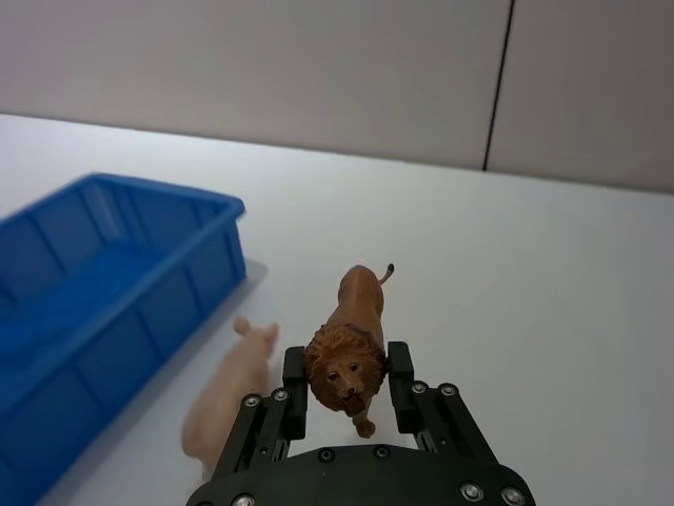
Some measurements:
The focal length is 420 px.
Prompt: Estimate how far from the lens the box at (105, 285) is. In inches, please. Write "not visible" for anything that's not in the picture.
Response: 14.4 inches

Prompt: Give a pixel on a pig, and its distance along the optical axis in inches. Write "not visible" for anything that's not in the picture.
Response: (226, 407), 8.1 inches

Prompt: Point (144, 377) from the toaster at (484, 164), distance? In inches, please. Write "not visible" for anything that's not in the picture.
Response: not visible

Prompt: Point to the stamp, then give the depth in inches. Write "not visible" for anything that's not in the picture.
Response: not visible

